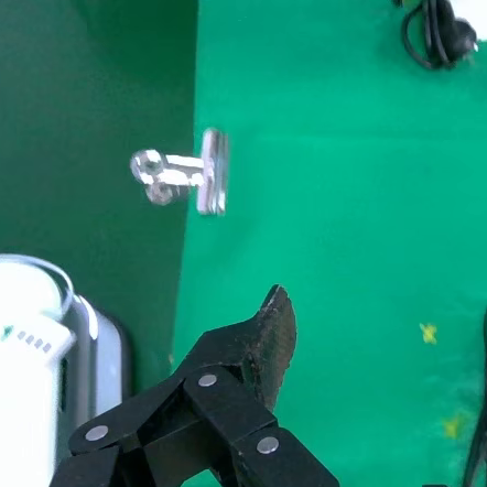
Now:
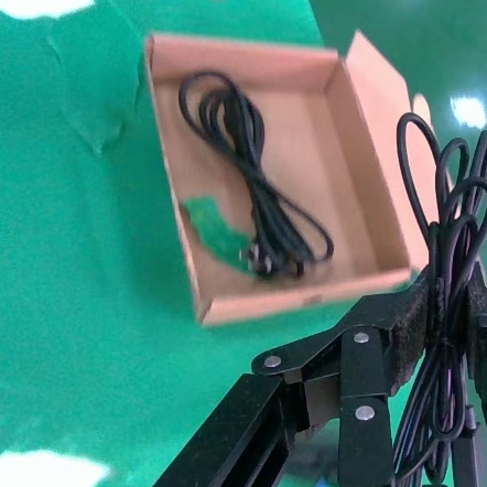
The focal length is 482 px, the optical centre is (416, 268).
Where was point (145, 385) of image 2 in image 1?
out of view
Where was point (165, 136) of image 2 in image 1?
out of view
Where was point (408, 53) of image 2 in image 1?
out of view
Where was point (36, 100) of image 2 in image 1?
out of view
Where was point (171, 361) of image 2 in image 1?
out of view
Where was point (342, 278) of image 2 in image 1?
out of view
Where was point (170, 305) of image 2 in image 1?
out of view
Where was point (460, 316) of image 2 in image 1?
moved
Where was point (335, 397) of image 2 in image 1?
on the gripper
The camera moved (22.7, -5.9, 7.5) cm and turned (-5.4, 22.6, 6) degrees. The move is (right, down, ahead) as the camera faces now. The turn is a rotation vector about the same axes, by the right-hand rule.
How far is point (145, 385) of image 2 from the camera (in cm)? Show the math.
Match in image 1: out of view, so can't triangulate
Estimated depth: about 34.8 cm
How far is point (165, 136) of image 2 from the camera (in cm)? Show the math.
Match in image 1: out of view, so can't triangulate
Estimated depth: about 41.7 cm
